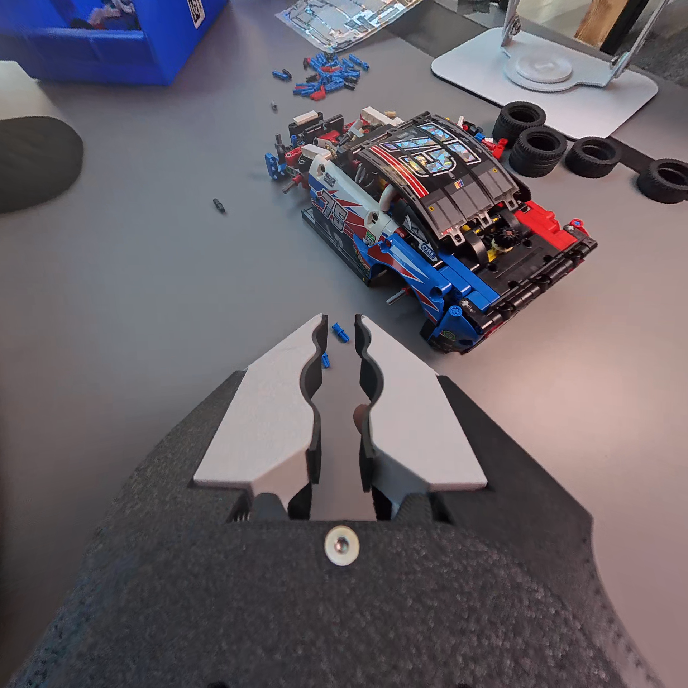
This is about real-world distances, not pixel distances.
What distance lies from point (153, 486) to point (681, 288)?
1.146ft

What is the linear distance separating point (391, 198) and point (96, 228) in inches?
10.50

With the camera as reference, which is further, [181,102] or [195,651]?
[181,102]

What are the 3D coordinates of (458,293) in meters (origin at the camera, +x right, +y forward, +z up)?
(0.069, 0.173, 0.030)

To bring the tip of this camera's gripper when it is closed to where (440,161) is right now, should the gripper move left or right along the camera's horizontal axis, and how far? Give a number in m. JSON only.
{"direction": "right", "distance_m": 0.062}

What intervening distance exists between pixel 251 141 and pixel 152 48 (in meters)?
0.155

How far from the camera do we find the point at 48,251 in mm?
252

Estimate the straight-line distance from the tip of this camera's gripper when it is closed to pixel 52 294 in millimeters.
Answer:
250

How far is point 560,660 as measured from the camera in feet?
0.126

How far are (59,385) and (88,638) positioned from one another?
0.745ft

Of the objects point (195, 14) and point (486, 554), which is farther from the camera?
point (195, 14)

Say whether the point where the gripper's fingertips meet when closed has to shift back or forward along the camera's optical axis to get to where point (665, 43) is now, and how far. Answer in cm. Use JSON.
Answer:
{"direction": "forward", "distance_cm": 157.9}

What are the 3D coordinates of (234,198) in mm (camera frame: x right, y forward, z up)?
(-104, 275, 139)

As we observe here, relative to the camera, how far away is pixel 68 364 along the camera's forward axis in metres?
0.207

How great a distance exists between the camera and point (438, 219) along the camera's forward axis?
0.573ft

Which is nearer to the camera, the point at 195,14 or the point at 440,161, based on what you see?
the point at 440,161

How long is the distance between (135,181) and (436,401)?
14.13 inches

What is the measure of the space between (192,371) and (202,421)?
5.65 inches

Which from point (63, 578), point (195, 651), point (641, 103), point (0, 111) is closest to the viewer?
point (195, 651)

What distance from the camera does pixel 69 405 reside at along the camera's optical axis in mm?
194

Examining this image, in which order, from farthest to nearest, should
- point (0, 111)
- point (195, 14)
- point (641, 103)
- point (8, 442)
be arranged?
point (195, 14), point (0, 111), point (641, 103), point (8, 442)

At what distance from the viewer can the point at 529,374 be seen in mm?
197

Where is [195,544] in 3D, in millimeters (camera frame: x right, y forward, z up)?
(-26, 50, -35)

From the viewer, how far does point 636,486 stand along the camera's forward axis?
0.167 meters

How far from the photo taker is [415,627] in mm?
41

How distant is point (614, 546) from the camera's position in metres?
0.155

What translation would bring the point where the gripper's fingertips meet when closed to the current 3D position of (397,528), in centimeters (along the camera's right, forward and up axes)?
(1.0, -10.0, -4.8)
